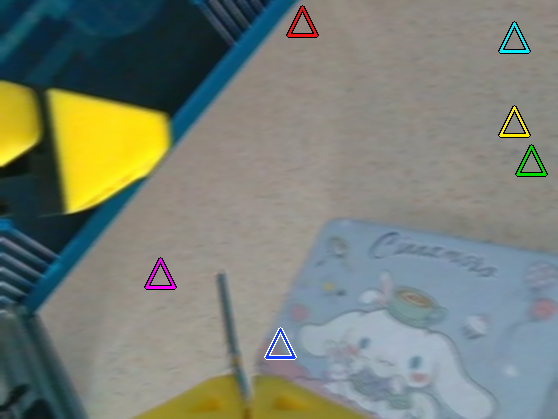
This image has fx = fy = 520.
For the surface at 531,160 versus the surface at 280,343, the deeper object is the surface at 531,160.
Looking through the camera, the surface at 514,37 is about 503 mm away.
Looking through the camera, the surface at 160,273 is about 584 mm away.
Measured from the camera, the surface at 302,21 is 728 mm away.
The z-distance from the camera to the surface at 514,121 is 449 mm.
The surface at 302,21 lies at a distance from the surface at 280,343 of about 517 mm.
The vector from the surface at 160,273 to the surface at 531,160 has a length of 389 mm.
